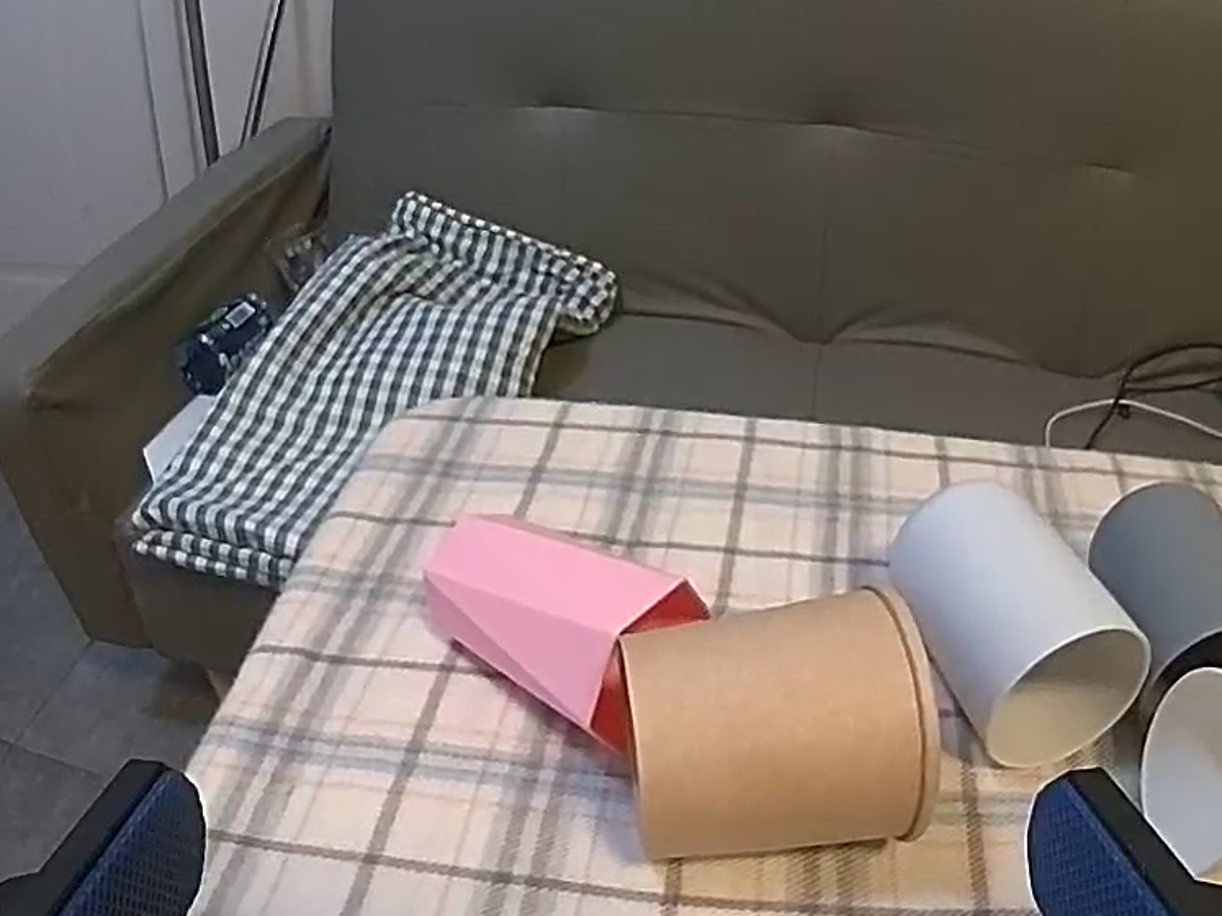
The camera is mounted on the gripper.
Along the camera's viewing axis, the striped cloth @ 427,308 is 97.2 cm out.
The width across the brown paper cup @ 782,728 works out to 9.0 cm.
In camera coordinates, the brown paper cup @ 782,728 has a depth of 28.4 cm.
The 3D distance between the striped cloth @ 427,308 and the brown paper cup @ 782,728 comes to 76.7 cm.
